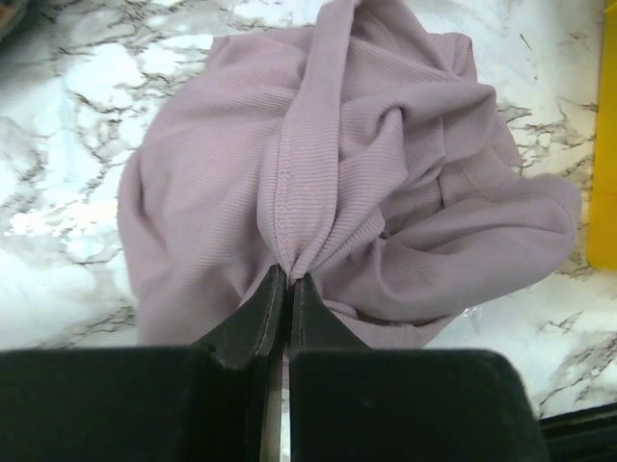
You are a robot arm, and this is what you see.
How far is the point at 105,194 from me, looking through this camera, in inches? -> Approximately 8.6 inches
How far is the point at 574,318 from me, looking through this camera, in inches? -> Approximately 10.1 inches
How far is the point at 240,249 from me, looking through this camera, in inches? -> Approximately 6.5 inches
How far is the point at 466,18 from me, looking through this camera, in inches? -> Approximately 9.9 inches
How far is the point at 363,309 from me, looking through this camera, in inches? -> Approximately 6.8 inches
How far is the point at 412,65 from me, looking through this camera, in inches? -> Approximately 7.8 inches
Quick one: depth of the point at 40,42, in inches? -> Approximately 8.5 inches
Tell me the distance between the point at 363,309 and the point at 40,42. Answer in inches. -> Approximately 9.3 inches
